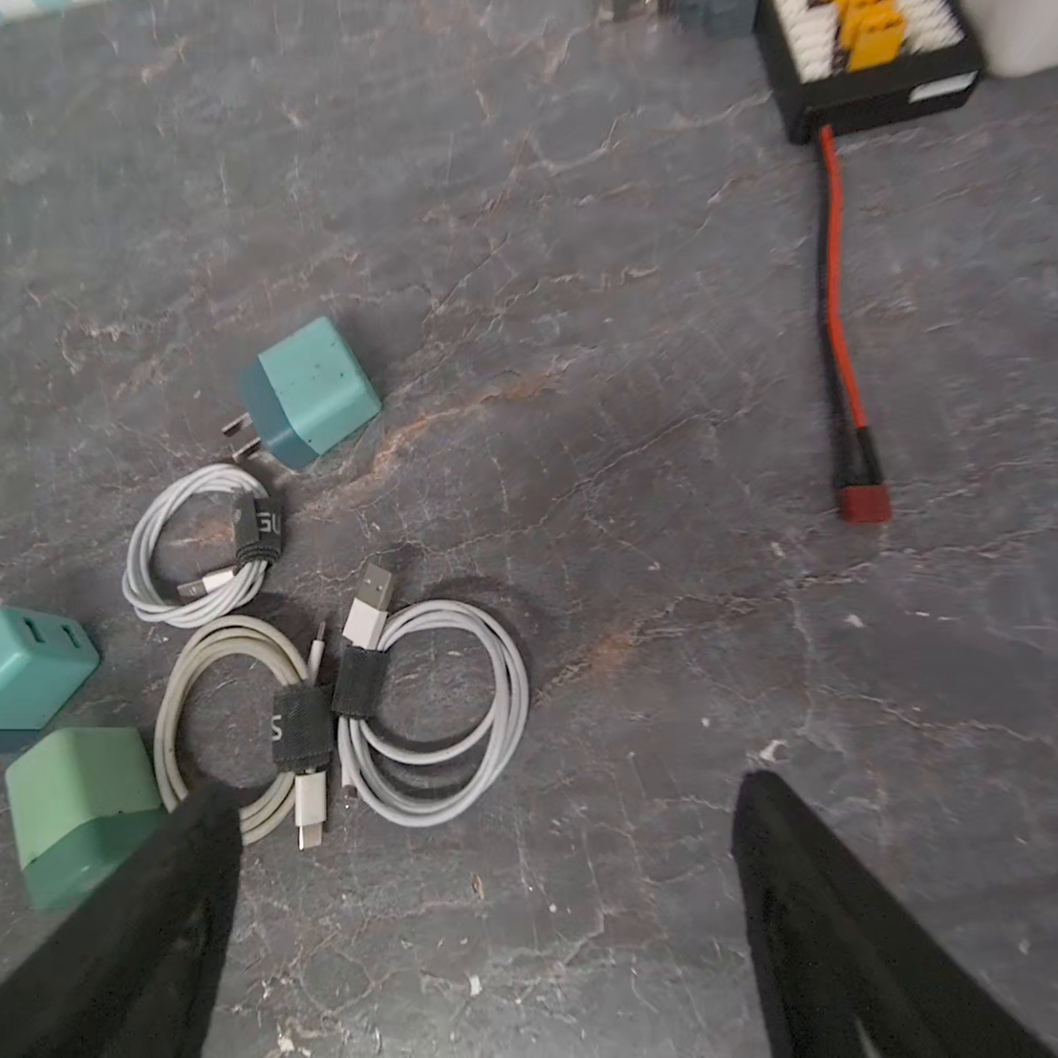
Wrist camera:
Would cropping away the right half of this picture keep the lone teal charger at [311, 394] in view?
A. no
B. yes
B

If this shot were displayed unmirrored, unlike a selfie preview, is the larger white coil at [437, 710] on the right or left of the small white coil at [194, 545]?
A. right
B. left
A

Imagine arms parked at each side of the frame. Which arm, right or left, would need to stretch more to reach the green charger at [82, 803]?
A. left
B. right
B

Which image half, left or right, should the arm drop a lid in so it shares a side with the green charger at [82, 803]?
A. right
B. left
B

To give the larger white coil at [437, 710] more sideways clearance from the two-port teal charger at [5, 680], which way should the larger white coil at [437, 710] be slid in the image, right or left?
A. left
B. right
B

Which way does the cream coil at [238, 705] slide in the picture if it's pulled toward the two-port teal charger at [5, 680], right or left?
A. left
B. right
A

